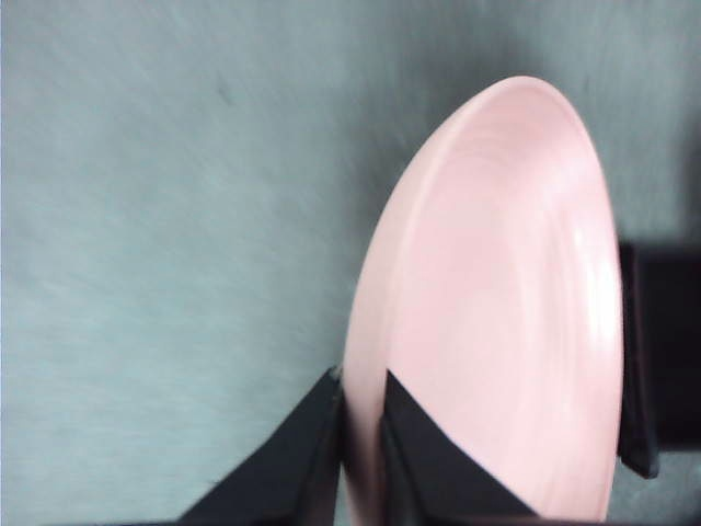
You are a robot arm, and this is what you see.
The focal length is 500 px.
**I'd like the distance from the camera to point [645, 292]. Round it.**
0.29 metres

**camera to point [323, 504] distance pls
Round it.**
0.09 metres

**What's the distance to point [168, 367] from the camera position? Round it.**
0.32 metres

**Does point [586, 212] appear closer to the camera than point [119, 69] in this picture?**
yes

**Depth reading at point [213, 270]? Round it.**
0.32 metres

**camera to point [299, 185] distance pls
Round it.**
0.33 metres

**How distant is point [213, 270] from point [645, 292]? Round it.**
0.26 metres

